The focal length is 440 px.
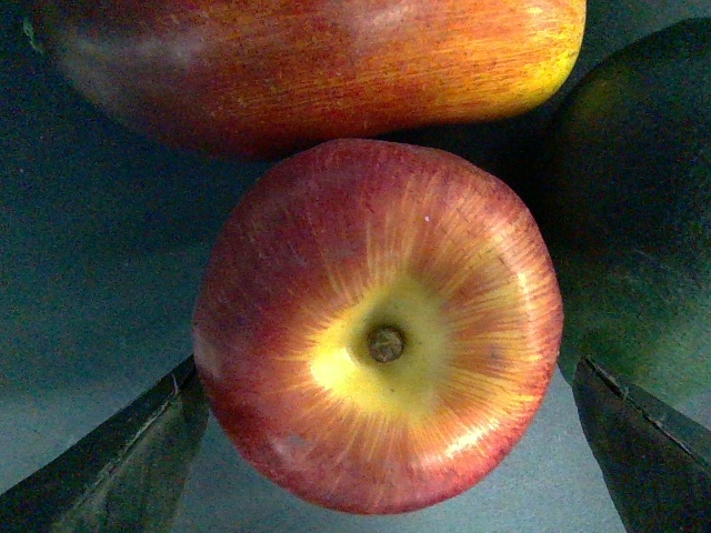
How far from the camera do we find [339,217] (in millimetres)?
69

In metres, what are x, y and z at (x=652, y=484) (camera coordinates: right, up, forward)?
(0.052, -0.038, 0.077)

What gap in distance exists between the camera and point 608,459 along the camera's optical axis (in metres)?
0.088

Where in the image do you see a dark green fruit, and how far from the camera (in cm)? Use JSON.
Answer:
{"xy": [640, 212], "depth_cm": 8.5}

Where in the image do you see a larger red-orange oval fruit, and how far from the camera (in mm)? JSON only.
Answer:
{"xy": [311, 66], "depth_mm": 79}

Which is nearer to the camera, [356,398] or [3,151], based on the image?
[356,398]

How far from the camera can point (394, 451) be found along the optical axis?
73 mm

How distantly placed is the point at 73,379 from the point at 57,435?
0.073 ft

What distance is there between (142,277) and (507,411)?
11.7 cm

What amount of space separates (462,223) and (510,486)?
0.125 m

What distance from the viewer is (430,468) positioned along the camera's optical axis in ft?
0.243

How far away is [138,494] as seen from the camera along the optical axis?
0.072m

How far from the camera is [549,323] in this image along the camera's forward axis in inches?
2.92

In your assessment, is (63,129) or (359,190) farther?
(63,129)

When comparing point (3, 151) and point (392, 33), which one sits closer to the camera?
point (392, 33)

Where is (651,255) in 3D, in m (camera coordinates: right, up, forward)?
(0.058, 0.003, 0.085)

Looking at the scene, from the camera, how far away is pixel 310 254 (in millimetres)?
70

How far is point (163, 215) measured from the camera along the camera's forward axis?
5.41 inches

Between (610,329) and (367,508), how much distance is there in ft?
0.207

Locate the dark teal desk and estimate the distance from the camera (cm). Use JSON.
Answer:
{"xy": [89, 243], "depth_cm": 13.9}

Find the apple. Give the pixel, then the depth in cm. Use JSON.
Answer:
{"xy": [378, 329], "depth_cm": 7.7}
